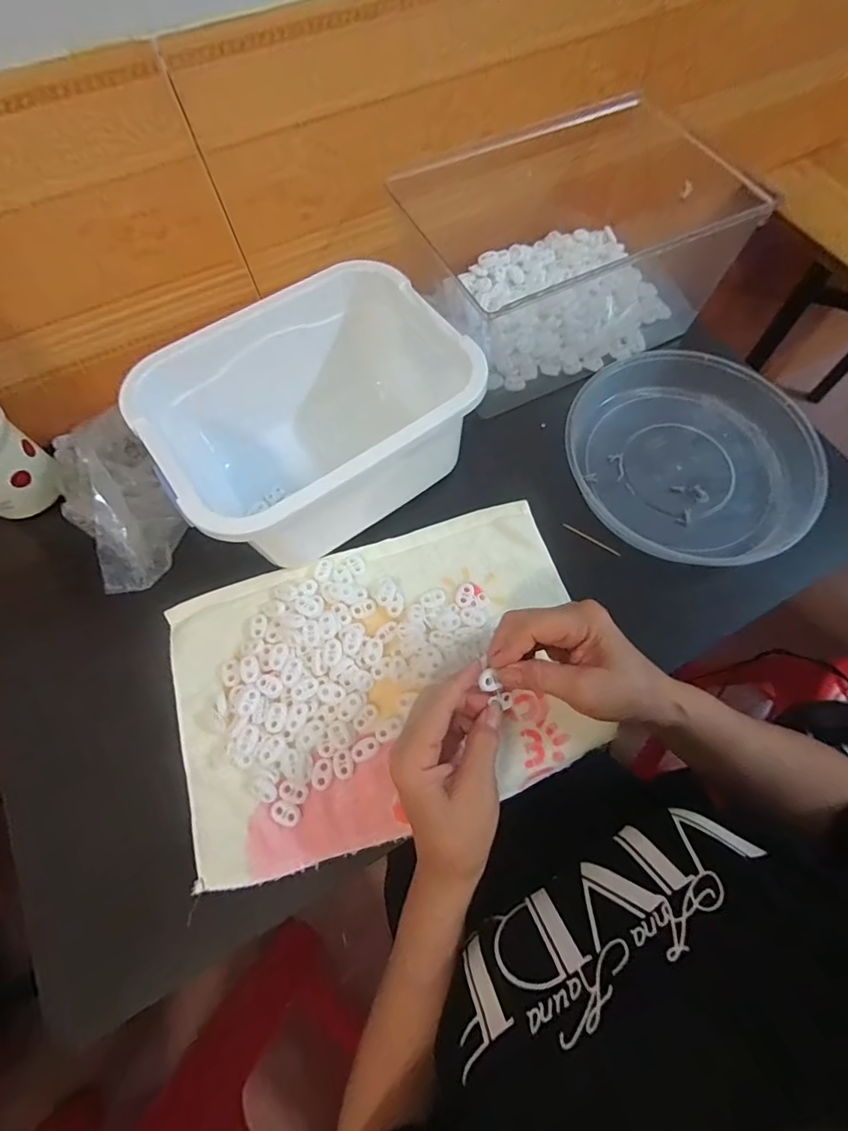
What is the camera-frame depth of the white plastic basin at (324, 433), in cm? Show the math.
Edges: (182, 514), (469, 337)
True span across the line of sight ≈ 30.1 cm
Apparent span = √((469 − 182)² + (514 − 337)²) = 337 px
Focal length ≈ 480 px
Distance from the camera = focal length × true span ÷ apparent span = 480 × 30.1 ÷ 337 = 42.9 cm
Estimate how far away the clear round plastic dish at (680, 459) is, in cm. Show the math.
Edges: (566, 457), (826, 457)
True span across the line of sight ≈ 25.3 cm
Apparent span = 826 − 566 = 260 px
Distance from the camera = focal length × true span ÷ apparent span = 480 × 25.3 ÷ 260 = 46.7 cm
